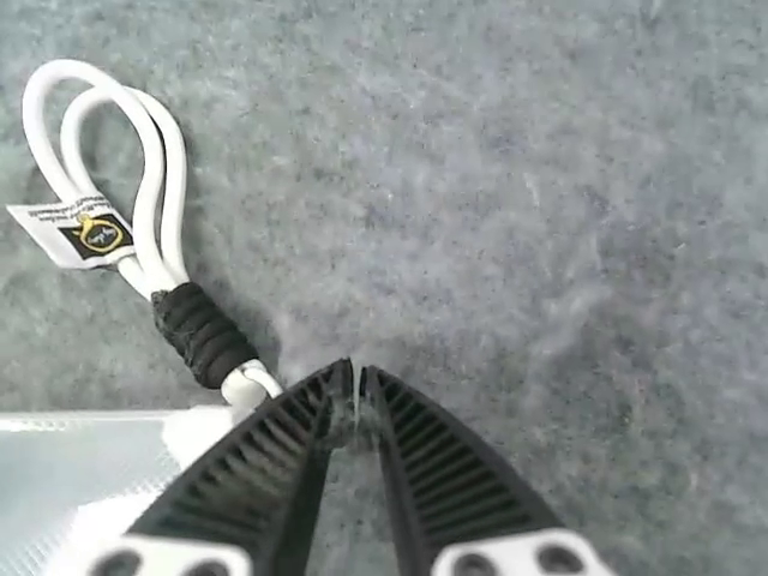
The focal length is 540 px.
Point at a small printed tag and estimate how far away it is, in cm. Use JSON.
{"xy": [76, 227], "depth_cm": 16.7}
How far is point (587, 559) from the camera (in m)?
0.077
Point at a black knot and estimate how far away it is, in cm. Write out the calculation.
Pixel: (202, 335)
Opposite edges: (175, 349), (223, 312)
Apparent size = √((223 - 175)² + (349 - 312)²) = 61 px
Real size ≈ 1.6 cm
Distance = focal length · real size / apparent size = 540 · 1.6 / 61 = 14.2 cm
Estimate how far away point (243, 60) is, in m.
0.200
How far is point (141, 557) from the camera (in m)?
0.074
